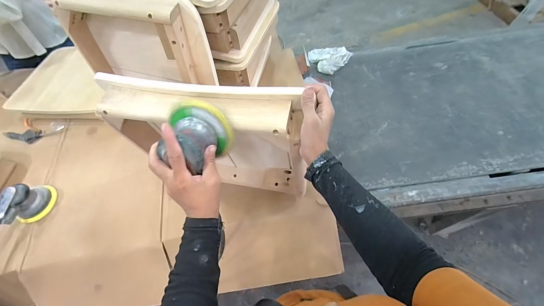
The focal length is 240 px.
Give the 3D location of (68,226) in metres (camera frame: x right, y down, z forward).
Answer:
(-0.609, 0.220, 0.716)

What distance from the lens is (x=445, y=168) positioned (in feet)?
2.40

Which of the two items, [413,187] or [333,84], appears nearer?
[413,187]

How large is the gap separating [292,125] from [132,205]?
1.992 feet

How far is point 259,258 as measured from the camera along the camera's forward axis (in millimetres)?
702

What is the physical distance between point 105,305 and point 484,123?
51.59 inches

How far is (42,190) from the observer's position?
0.75 m

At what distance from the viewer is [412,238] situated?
0.33 meters

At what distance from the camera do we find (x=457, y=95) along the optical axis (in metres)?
0.92

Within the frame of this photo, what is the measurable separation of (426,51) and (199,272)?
1248 millimetres

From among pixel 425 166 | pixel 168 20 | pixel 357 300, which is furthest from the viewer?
pixel 425 166

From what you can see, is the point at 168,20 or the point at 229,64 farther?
the point at 229,64

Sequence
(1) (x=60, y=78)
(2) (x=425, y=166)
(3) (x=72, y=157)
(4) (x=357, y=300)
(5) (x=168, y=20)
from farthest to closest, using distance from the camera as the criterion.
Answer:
(1) (x=60, y=78) > (3) (x=72, y=157) > (2) (x=425, y=166) > (5) (x=168, y=20) > (4) (x=357, y=300)

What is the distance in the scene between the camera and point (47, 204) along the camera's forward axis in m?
0.75

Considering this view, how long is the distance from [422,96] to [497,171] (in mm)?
357

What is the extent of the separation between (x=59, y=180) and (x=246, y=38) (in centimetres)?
77.2

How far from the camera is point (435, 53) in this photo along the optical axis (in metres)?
1.05

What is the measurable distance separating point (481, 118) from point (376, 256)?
0.79 m

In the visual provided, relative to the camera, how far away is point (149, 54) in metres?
0.66

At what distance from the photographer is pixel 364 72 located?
983mm

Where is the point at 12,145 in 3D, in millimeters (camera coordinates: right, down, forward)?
(-943, -26, 871)

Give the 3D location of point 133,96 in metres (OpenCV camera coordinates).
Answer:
(-0.254, -0.103, 0.440)

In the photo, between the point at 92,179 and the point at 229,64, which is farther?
the point at 92,179
